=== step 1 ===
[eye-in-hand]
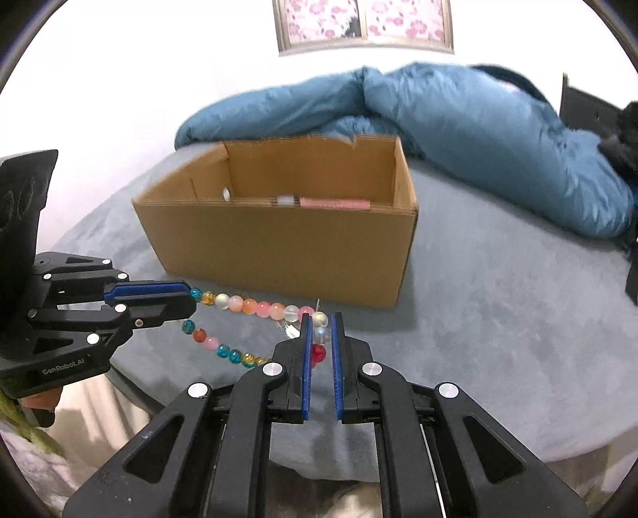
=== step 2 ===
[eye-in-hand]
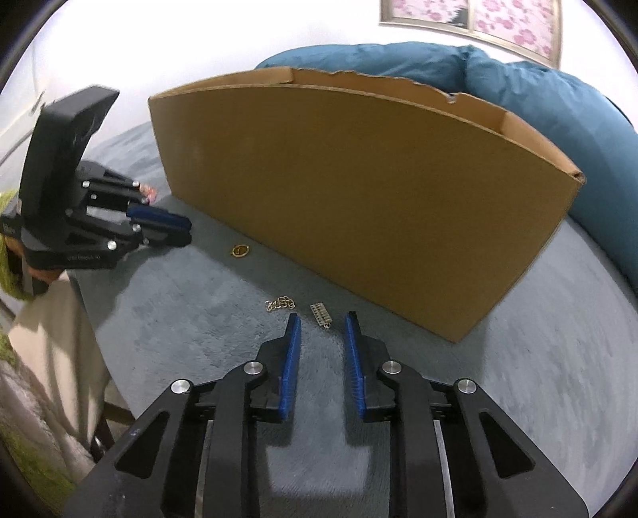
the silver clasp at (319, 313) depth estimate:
13 centimeters
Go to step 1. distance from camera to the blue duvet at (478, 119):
31 centimeters
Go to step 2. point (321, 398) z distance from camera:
10 centimeters
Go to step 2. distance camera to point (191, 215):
19 centimeters
